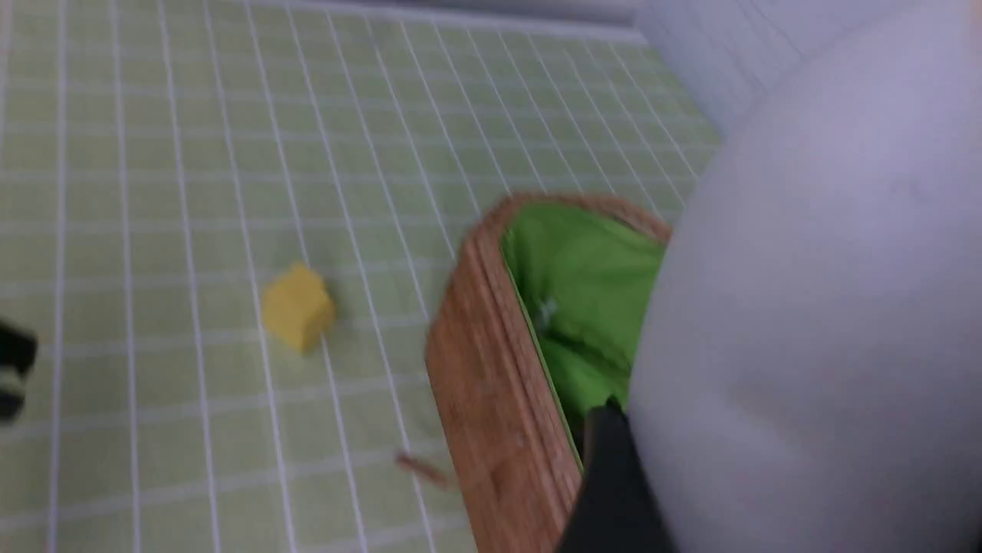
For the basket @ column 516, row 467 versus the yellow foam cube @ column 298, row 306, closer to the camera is the basket.
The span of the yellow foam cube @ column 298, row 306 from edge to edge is 5.5 centimeters.
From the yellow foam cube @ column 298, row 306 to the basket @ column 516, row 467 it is 21.0 centimeters.
